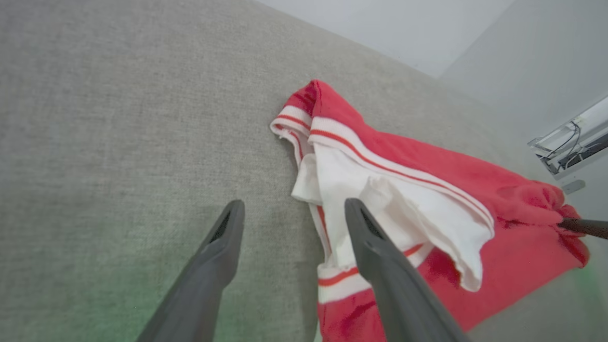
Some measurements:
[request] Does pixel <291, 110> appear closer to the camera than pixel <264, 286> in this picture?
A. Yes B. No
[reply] B
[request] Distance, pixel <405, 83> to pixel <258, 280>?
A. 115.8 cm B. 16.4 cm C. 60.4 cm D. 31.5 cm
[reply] D
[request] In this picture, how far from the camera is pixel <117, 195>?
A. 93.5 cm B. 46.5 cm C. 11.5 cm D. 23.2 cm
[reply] C
